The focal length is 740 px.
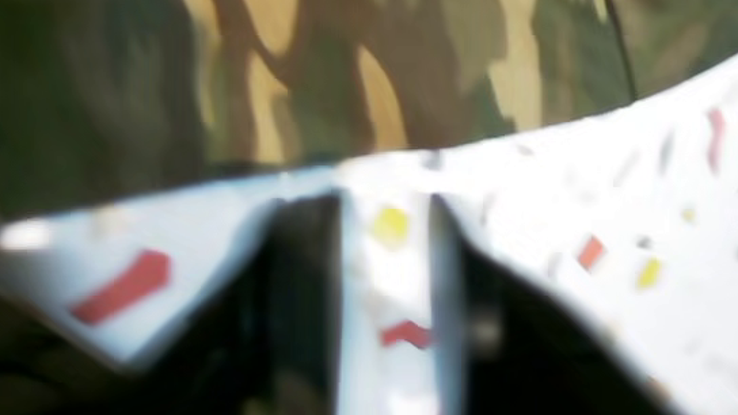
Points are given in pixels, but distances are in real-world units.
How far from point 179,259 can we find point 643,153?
136 mm

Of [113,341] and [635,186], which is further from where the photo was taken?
[635,186]

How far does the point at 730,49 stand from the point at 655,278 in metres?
0.072

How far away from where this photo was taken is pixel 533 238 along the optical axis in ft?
0.664

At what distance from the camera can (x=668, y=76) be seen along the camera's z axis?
0.216m

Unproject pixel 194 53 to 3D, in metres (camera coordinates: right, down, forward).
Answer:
(-0.035, -0.031, 0.153)

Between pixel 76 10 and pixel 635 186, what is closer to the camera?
pixel 76 10

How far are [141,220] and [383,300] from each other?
0.202 feet

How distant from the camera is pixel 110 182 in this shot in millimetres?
149

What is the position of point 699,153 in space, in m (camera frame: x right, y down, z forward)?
(0.101, -0.016, 0.228)

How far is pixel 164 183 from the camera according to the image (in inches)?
6.09

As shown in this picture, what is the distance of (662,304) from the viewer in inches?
9.07

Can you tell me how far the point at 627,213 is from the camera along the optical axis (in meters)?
0.217

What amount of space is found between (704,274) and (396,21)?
0.449 feet

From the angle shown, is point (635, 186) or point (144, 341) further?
point (635, 186)

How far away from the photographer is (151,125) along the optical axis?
151 millimetres

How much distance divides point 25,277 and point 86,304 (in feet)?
0.042

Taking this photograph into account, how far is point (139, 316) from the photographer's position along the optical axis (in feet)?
0.513

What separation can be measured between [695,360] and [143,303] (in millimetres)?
180

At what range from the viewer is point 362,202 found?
0.177 metres

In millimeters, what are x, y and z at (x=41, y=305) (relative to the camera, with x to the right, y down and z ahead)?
(-65, 20, 147)
